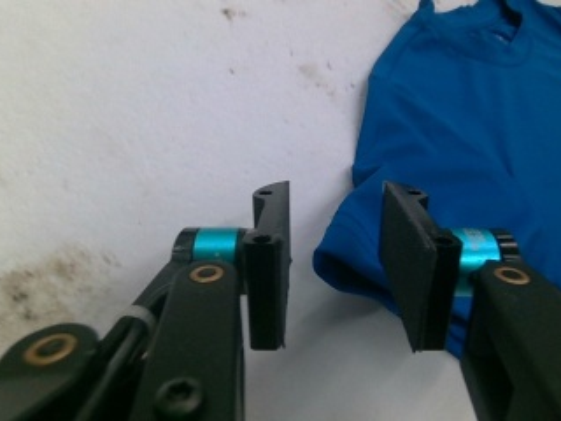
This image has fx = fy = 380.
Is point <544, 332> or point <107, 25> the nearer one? Point <544, 332>.
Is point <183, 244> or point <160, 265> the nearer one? Point <183, 244>.
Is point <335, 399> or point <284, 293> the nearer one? Point <284, 293>.
